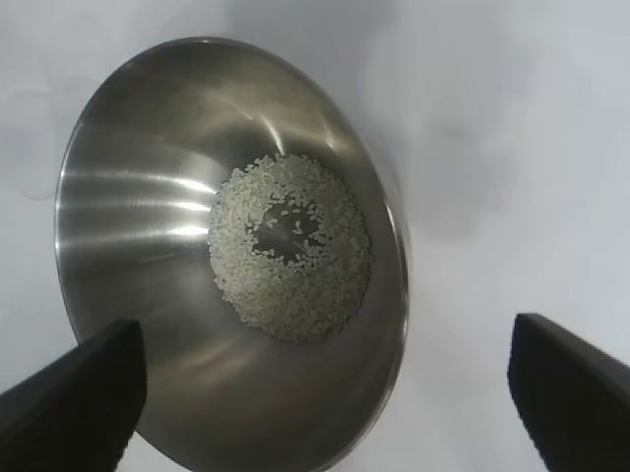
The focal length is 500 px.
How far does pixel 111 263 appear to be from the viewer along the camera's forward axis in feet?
0.871

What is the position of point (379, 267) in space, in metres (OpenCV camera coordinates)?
(0.031, 0.022, 0.256)

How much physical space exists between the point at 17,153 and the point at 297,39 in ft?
0.804

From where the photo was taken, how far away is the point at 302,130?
0.269 metres

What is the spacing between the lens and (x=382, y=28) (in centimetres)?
26.8

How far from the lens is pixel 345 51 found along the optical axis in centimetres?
27.7

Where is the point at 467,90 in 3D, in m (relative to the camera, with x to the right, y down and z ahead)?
(0.073, -0.066, 0.251)

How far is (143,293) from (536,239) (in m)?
0.203

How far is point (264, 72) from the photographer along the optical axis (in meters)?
0.223

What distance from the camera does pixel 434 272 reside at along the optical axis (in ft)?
0.858

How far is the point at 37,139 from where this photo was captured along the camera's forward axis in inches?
14.91

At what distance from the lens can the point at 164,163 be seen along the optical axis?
0.892 feet

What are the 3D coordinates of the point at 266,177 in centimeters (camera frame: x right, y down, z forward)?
(-3.0, -2.7, 28.5)

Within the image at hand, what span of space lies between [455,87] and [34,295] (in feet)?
1.106

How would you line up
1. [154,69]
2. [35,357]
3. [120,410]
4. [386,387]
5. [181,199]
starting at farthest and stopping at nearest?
1. [35,357]
2. [181,199]
3. [154,69]
4. [386,387]
5. [120,410]

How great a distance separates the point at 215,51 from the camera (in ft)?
0.693

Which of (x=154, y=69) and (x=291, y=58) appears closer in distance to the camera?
(x=154, y=69)

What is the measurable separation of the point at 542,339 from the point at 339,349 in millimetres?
161

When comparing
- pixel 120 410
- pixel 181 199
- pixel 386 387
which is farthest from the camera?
pixel 181 199

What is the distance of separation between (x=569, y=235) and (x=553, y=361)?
0.152m

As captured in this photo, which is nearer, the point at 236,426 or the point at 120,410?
the point at 120,410

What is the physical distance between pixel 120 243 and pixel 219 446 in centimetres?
11.6
